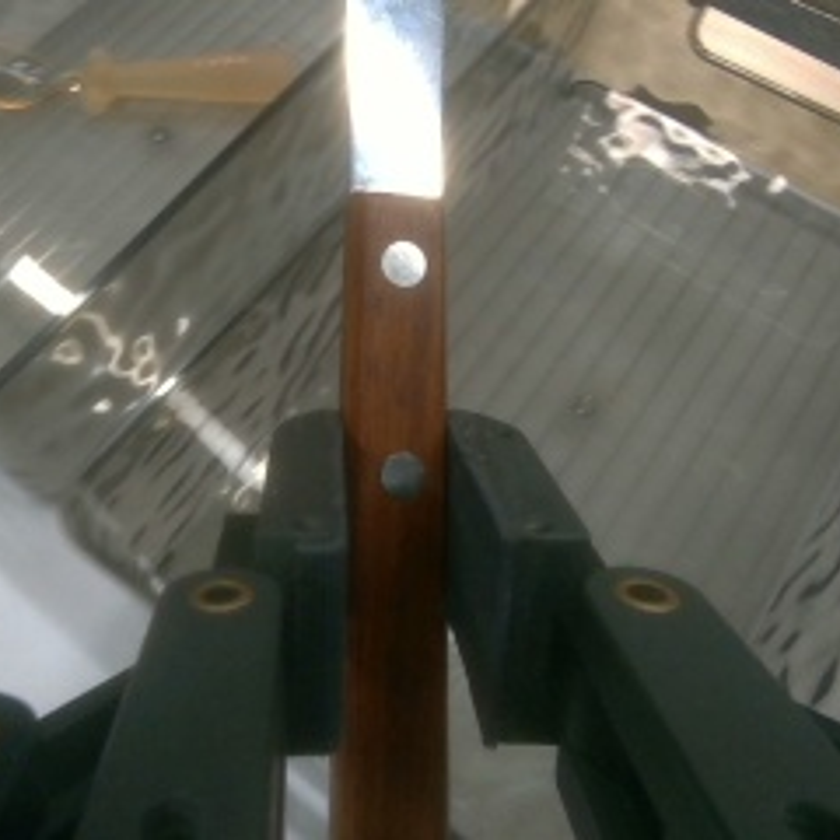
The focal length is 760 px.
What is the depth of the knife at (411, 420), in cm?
9.3
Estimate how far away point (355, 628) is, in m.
0.086
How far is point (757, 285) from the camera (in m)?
0.264
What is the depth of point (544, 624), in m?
0.072
